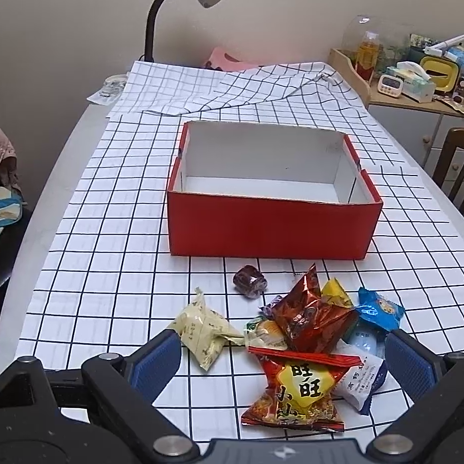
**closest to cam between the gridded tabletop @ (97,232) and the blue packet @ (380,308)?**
the blue packet

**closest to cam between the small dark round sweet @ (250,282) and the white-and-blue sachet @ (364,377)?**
the white-and-blue sachet

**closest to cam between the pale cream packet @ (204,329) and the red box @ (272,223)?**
the pale cream packet

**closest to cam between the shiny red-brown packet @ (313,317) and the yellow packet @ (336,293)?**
the shiny red-brown packet

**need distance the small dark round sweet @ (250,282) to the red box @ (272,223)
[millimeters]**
81 millimeters

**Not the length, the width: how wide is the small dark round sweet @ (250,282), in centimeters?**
4.2 centimeters

